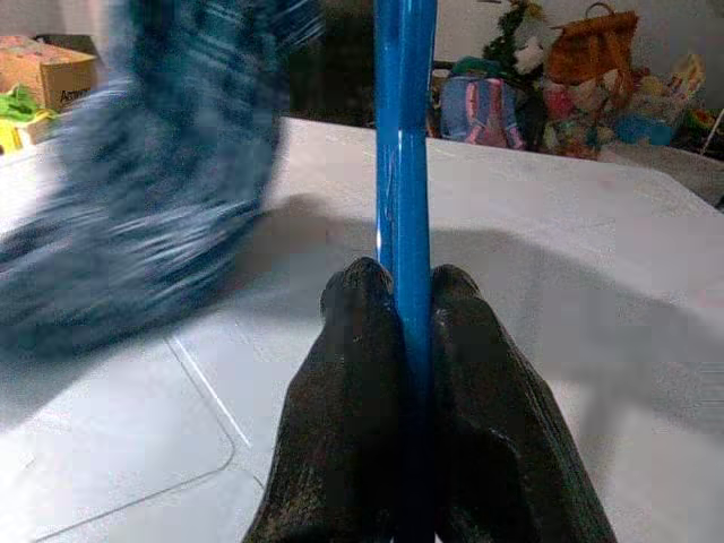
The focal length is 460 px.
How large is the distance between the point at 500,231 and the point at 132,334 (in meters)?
0.249

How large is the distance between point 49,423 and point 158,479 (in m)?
0.048

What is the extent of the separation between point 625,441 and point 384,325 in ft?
0.496

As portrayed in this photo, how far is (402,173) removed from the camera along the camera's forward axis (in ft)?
0.302

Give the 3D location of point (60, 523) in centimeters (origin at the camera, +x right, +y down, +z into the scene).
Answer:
(-8.4, 7.2, 13.0)

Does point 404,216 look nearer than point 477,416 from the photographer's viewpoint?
No

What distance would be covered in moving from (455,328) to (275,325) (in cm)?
15.5

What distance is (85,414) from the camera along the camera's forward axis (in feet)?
0.533

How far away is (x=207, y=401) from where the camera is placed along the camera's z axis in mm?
173

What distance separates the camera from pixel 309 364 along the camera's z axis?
0.066m

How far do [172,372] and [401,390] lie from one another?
0.146 meters

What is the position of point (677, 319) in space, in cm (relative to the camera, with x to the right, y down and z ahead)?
(17.5, 2.8, 25.1)

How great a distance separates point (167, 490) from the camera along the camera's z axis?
5.53 inches

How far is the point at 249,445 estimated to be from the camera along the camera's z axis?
15.7 cm

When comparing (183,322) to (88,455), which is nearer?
(88,455)

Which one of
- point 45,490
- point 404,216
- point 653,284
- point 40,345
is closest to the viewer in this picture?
point 404,216

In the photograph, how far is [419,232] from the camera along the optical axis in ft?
0.282

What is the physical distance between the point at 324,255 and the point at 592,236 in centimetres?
20.8

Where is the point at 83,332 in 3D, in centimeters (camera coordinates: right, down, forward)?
(-11.9, 2.7, 19.6)

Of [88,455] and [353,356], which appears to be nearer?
[353,356]

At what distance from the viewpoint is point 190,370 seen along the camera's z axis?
0.608ft

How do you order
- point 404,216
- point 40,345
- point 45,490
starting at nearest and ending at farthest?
1. point 404,216
2. point 45,490
3. point 40,345

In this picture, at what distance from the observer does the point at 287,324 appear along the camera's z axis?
0.215 metres
